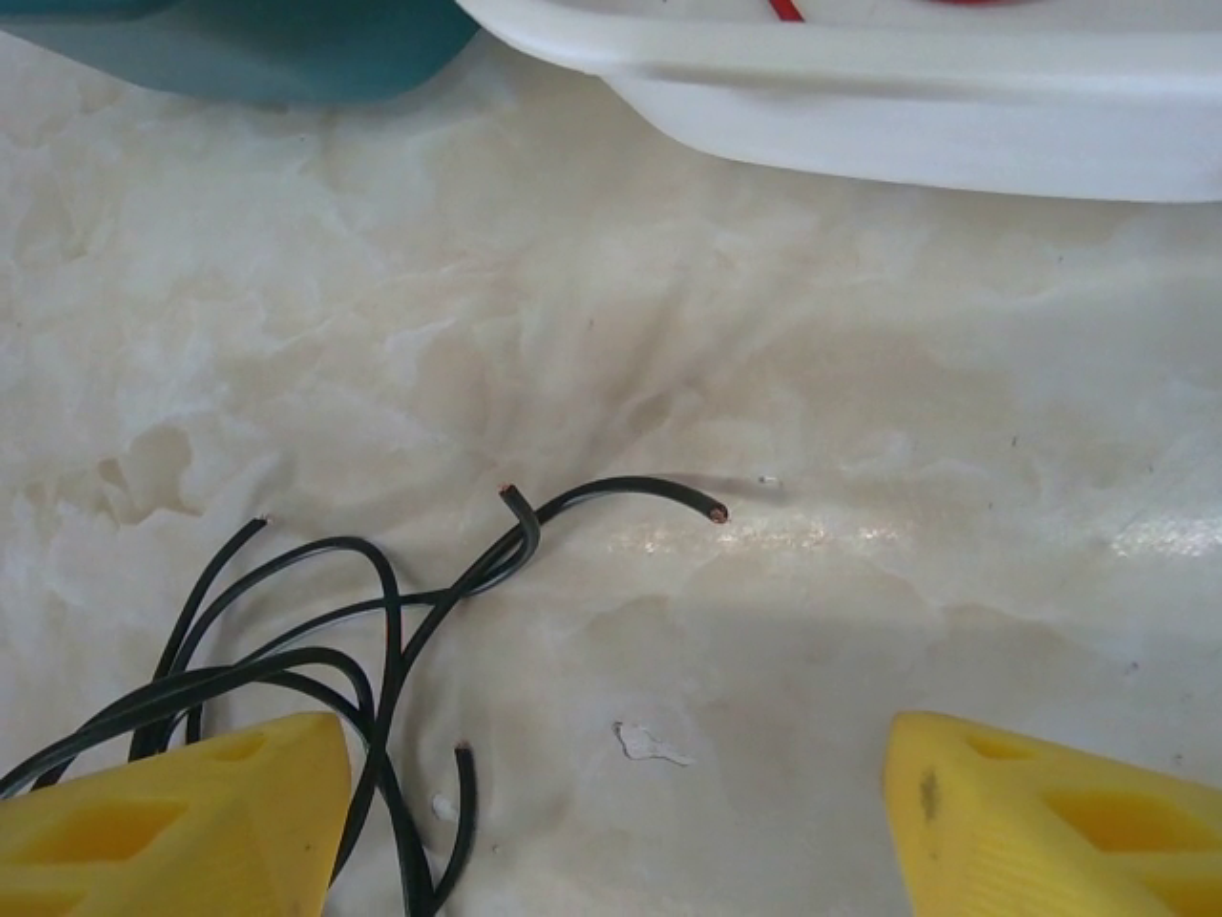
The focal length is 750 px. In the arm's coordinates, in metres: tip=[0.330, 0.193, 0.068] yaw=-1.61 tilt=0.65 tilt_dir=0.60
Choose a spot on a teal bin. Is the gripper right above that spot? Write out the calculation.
Teal bin: at (325, 52)
Going straight down, the gripper lands at: (737, 663)
Offset right in the picture ~ -0.071 m
Offset up in the picture ~ 0.121 m
Picture right, in the arm's axes = (cos(yaw), sin(yaw)) = (cos(-1.61), sin(-1.61)) = (-0.039, -0.999)
Picture up, in the arm's axes = (-sin(yaw), cos(yaw)) = (0.999, -0.039)
Move = offset right * picture right + offset up * picture up = -0.071 * (-0.039, -0.999) + 0.121 * (0.999, -0.039) = (0.124, 0.066) m
Goal = tip + move = (0.330, 0.193) + (0.124, 0.066) = (0.454, 0.259) m
Length of the move = sqrt(0.124**2 + 0.066**2) = 0.140 m
Lined up (within 0.02 m)? 0.140 >= 0.02, so no
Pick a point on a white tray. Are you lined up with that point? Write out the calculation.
White tray: at (1037, 96)
Going straight down, the gripper lands at: (737, 663)
Offset right in the picture ~ 0.048 m
Offset up in the picture ~ 0.070 m
Picture right, in the arm's axes = (cos(yaw), sin(yaw)) = (cos(-1.61), sin(-1.61)) = (-0.039, -0.999)
Picture up, in the arm's axes = (-sin(yaw), cos(yaw)) = (0.999, -0.039)
Move = offset right * picture right + offset up * picture up = 0.048 * (-0.039, -0.999) + 0.070 * (0.999, -0.039) = (0.068, -0.051) m
Goal = tip + move = (0.330, 0.193) + (0.068, -0.051) = (0.398, 0.142) m
Length of the move = sqrt(0.068**2 + (-0.051)**2) = 0.085 m
Lined up (within 0.02 m)? 0.085 >= 0.02, so no
